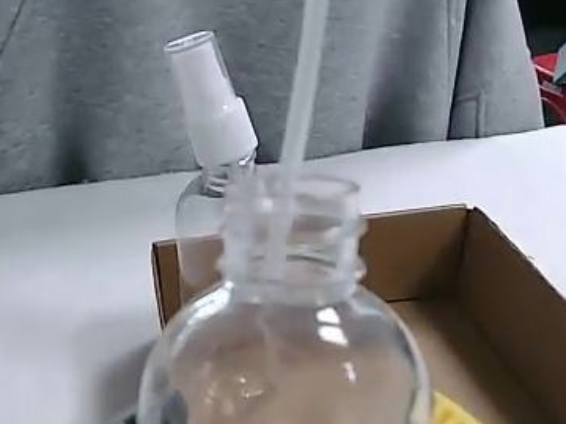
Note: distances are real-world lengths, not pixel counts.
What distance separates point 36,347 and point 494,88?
37.5cm

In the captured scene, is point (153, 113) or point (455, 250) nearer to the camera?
point (455, 250)

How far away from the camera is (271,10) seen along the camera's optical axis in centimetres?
45.6

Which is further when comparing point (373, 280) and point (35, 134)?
point (35, 134)

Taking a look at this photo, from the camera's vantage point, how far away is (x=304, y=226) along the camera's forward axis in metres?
0.089

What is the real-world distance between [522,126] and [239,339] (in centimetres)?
50.7

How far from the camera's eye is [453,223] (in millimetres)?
351

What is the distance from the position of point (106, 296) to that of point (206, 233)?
144 mm

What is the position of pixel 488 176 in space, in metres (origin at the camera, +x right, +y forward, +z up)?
(0.140, 0.493, 0.024)

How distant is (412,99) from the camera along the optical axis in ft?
1.741

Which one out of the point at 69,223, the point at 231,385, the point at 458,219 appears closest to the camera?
the point at 231,385

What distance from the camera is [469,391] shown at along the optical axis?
31.2 cm

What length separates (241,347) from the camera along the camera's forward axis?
0.310 feet

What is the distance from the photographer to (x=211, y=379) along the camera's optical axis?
0.312ft

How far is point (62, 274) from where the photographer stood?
39.2cm

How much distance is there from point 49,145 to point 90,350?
0.183 m

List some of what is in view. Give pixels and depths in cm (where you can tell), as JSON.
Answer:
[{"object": "cardboard box", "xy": [544, 379], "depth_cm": 30.0}, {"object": "thin dip tube", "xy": [308, 32]}, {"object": "clear bottle", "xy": [285, 410]}]

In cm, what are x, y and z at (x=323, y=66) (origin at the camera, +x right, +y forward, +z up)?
(2.7, 48.5, 9.7)
